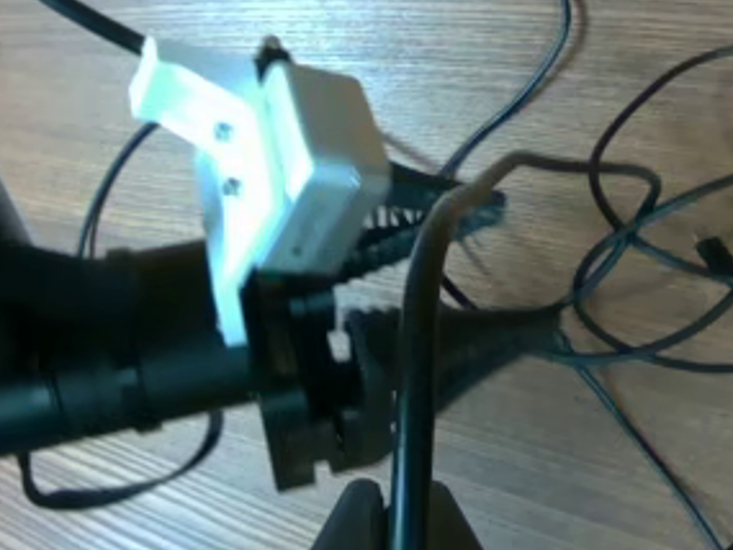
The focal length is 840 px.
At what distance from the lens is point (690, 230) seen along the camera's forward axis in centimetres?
34.1

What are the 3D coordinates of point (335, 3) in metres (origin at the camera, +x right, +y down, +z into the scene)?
(-0.015, -0.136, 0.409)

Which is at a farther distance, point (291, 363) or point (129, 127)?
point (129, 127)

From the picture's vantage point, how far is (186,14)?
1.483 feet

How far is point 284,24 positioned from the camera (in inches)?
16.69

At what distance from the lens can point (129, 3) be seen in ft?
1.541

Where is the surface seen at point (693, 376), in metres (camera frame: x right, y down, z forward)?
(0.136, 0.042, 0.345)

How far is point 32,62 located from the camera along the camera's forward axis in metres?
0.508

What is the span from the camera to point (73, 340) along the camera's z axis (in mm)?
246

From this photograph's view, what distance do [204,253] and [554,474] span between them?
201mm

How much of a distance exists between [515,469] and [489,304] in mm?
76

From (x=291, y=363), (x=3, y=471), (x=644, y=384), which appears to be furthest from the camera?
(x=3, y=471)

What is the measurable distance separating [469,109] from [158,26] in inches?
7.58

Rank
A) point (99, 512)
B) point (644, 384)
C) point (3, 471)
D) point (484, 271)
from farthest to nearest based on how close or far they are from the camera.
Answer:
point (3, 471)
point (99, 512)
point (484, 271)
point (644, 384)

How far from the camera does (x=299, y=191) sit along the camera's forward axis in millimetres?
202

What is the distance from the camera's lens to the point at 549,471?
378 mm

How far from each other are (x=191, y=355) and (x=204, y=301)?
0.053 ft

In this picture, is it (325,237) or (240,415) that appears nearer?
(325,237)

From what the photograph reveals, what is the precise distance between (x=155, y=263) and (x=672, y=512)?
23.9 cm

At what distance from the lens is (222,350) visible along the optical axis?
253mm

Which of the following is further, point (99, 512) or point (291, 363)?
point (99, 512)

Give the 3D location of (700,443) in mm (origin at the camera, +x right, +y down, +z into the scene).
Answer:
(139, 70, 347)

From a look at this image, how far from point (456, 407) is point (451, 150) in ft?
0.396
